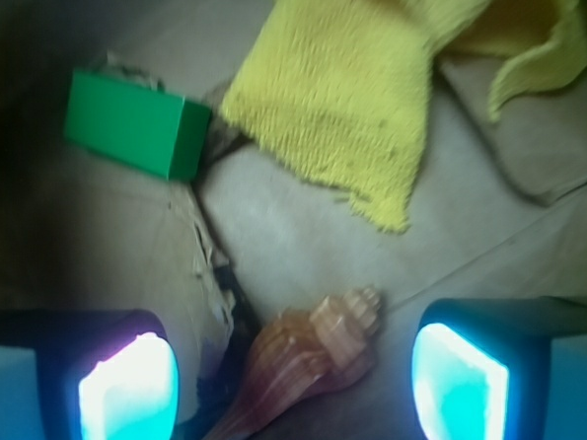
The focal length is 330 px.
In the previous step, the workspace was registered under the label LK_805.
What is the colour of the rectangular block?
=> Green
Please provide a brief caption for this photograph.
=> Shell, block and cloth before a gripper
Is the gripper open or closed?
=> The gripper is open.
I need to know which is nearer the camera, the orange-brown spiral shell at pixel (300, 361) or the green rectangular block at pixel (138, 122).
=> the orange-brown spiral shell
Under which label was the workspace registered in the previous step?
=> LK_805
